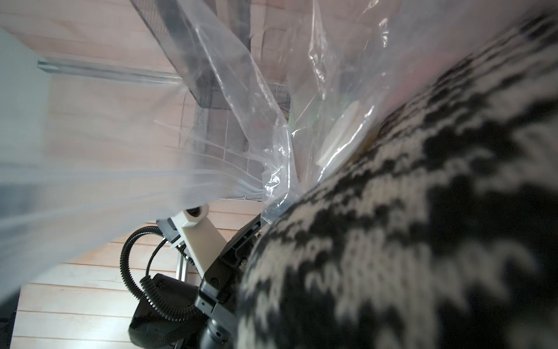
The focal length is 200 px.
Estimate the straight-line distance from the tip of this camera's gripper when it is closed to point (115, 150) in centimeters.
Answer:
78.9

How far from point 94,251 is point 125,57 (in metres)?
0.59

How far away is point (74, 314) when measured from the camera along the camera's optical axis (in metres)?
0.63

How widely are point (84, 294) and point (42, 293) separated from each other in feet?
0.43

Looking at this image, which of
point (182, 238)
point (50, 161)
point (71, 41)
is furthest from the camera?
point (50, 161)

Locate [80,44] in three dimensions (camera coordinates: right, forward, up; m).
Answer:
(-0.547, 0.565, 0.346)

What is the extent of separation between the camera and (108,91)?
0.69 m

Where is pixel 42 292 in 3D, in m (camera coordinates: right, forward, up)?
(-0.736, 0.633, -0.364)

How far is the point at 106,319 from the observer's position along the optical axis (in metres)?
0.63

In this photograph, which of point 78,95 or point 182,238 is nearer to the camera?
point 182,238

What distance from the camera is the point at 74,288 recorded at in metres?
0.64

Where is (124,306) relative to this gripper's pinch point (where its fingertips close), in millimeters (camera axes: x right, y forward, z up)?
(-474, 544, -359)

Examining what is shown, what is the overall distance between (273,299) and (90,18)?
0.71m

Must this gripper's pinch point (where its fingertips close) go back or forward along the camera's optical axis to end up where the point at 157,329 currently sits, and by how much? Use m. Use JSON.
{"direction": "forward", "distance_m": 0.106}

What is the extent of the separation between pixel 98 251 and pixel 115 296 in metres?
0.15

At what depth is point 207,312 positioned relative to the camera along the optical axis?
0.17m

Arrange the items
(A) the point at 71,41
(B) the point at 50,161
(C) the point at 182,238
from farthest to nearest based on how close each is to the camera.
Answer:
(B) the point at 50,161, (A) the point at 71,41, (C) the point at 182,238

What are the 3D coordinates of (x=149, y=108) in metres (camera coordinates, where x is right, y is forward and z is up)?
(-0.419, 0.687, 0.211)

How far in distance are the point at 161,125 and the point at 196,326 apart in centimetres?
64.0

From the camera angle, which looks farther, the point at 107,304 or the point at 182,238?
the point at 107,304

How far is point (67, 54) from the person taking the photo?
0.62m

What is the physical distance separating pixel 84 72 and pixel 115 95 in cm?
11.1

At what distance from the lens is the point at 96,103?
681mm

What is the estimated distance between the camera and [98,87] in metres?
0.69

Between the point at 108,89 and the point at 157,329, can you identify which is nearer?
the point at 157,329

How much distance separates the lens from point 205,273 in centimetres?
16.4

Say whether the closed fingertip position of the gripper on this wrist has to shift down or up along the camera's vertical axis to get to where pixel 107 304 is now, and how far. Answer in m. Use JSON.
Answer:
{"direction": "down", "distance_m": 0.354}
